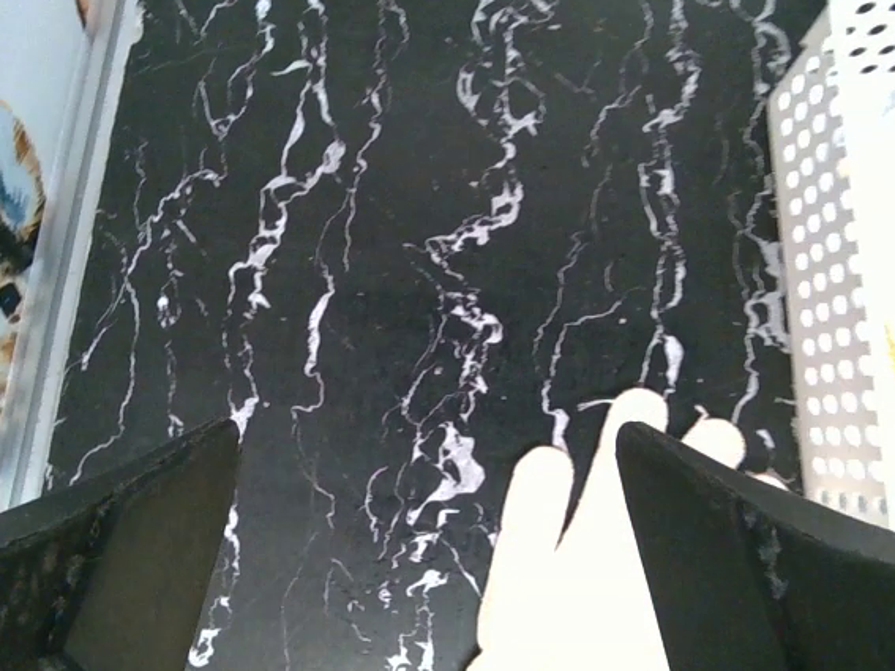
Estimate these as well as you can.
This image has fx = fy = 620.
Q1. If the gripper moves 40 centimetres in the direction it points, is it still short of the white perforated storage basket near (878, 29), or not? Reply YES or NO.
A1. NO

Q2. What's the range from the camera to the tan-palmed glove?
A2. 31 centimetres

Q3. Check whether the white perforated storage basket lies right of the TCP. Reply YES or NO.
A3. YES

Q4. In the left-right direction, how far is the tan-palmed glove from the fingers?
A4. Right 7 centimetres

